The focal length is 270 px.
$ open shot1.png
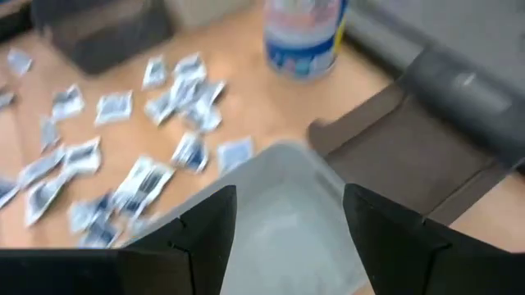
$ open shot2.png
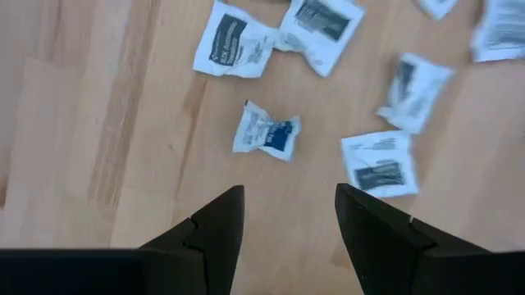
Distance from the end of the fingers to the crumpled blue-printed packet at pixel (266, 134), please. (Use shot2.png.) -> 10.1 centimeters
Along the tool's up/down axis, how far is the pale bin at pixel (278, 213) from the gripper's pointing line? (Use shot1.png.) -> down 11.4 centimeters
